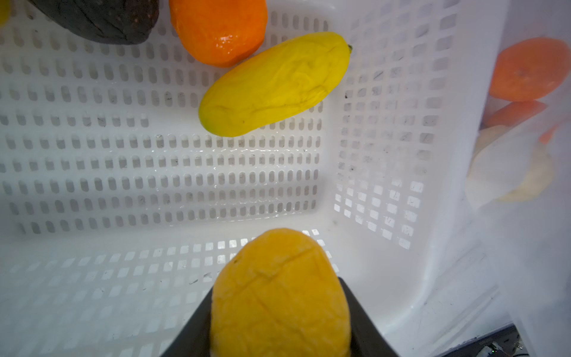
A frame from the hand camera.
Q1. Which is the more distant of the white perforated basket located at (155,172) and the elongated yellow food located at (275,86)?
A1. The white perforated basket

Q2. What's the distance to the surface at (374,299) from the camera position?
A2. 6.0 inches

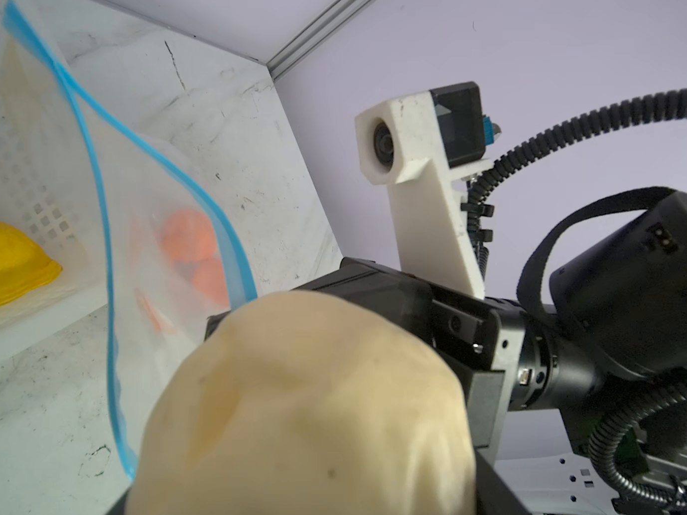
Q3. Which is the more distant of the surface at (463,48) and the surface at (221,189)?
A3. The surface at (463,48)

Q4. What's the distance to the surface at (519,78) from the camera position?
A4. 24.4 inches

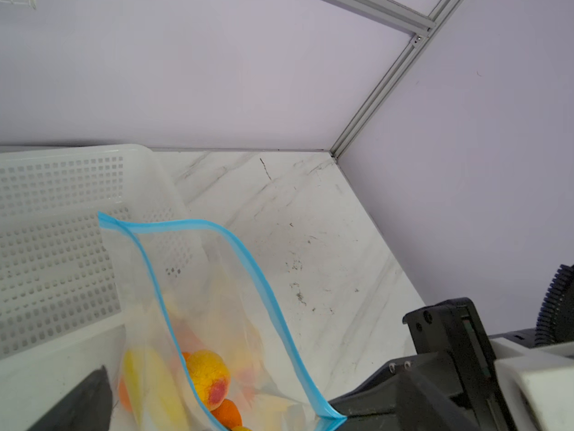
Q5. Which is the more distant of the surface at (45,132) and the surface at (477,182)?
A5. The surface at (477,182)

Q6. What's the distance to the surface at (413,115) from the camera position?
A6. 33.5 inches

